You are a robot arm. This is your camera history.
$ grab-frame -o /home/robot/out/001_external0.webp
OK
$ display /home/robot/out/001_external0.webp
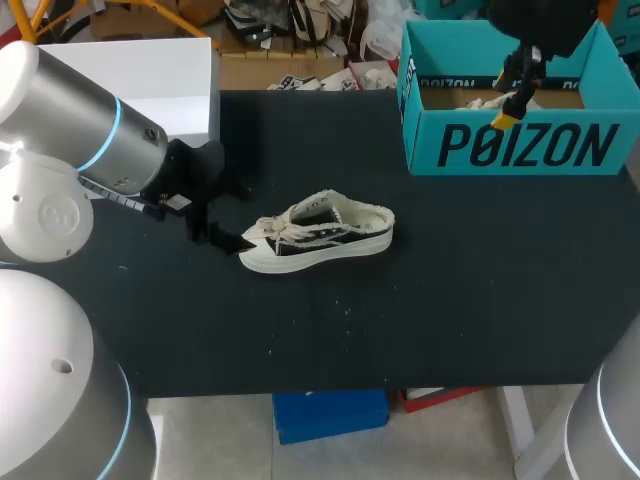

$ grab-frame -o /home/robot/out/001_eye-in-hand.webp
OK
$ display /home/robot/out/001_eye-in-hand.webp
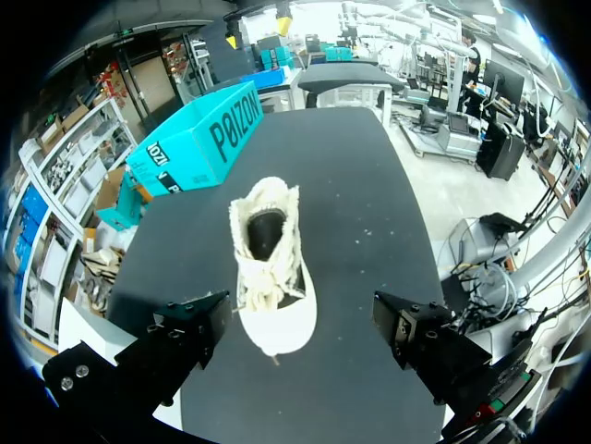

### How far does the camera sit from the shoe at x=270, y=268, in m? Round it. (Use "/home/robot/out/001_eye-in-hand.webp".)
0.19

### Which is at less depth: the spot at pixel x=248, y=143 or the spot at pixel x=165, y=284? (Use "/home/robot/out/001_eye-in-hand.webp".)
spot at pixel x=165, y=284

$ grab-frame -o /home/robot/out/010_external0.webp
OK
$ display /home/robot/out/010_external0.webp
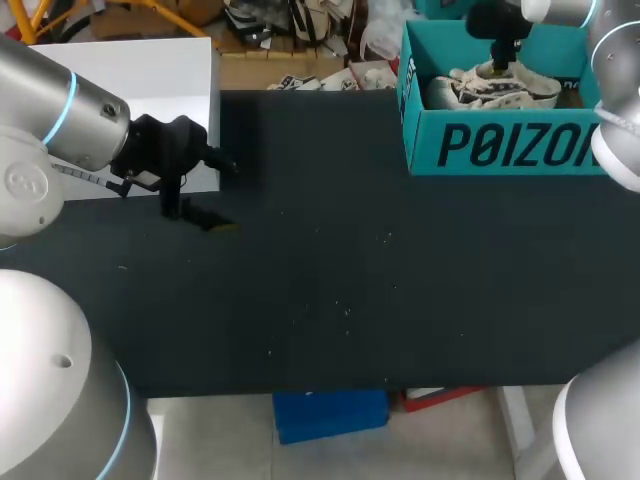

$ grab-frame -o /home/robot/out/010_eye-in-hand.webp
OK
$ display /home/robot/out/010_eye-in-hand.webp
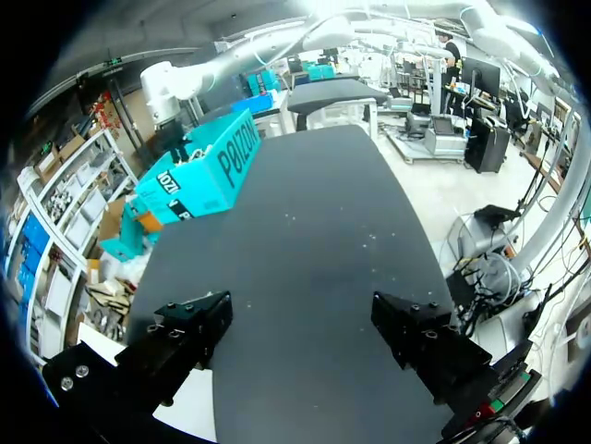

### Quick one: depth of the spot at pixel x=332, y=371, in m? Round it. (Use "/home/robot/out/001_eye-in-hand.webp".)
0.19

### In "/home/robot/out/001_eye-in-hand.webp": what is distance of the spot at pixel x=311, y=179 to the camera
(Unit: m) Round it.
0.38

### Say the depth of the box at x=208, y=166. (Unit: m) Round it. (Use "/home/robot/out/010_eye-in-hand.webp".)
0.37

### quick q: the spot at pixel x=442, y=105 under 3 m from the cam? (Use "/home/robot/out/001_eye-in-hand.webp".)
yes

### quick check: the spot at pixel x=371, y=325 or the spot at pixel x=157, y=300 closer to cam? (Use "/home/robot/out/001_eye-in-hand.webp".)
spot at pixel x=371, y=325

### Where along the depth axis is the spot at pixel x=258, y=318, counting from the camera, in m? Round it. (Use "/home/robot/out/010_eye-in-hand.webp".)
0.28

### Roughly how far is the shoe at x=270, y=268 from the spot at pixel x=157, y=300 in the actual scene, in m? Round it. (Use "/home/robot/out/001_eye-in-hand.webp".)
0.27

